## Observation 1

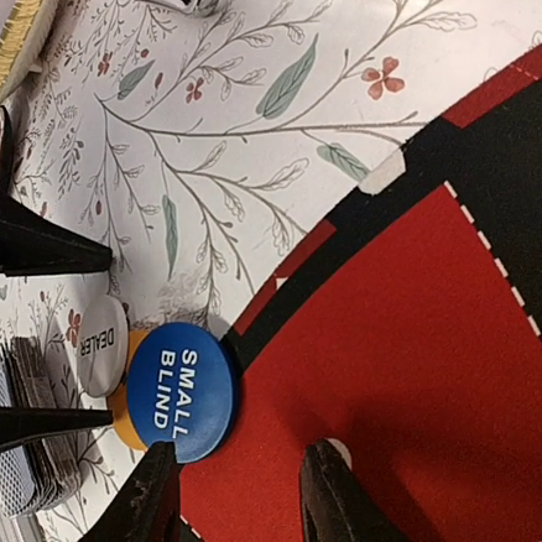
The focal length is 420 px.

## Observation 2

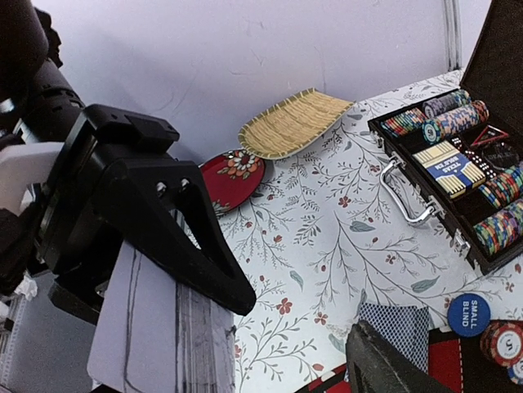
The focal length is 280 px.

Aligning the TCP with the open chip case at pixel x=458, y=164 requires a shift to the right.
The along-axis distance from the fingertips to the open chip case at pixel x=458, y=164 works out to 230 mm.
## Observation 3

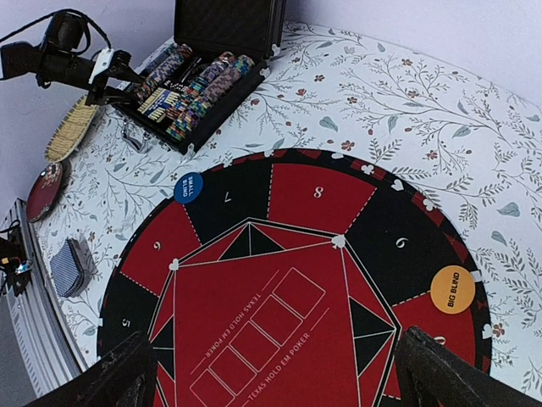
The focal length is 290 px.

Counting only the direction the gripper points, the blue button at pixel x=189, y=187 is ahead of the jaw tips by 303 mm.
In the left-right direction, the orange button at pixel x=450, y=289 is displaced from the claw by 176 mm to the right.
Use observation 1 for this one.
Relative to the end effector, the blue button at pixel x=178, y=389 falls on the left.
